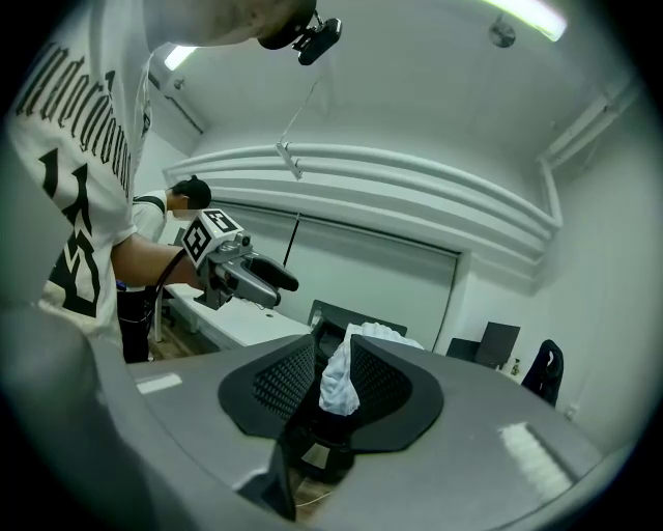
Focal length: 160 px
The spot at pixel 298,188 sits 1.48 m from the camera.
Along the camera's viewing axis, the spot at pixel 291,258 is 1.67 m out.
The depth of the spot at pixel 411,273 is 1.43 m.
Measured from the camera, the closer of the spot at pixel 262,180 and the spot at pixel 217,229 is the spot at pixel 217,229.
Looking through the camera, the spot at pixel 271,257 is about 1.72 m away.
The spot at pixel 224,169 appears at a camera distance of 1.40 m.
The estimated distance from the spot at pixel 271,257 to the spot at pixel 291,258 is 0.25 m.
